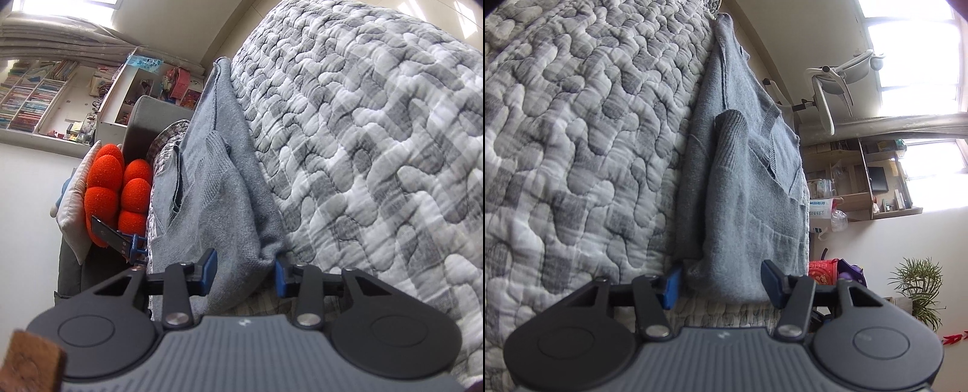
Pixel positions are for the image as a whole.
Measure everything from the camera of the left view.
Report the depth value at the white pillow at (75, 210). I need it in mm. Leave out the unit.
577
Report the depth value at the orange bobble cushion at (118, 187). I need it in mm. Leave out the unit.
643
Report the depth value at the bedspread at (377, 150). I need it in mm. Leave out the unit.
100
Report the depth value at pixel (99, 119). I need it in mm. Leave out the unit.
1027
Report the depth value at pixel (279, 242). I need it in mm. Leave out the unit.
139
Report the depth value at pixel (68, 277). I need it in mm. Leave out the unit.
758
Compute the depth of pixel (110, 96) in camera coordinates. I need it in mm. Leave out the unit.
1123
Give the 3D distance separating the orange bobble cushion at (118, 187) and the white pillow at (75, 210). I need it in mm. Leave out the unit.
172
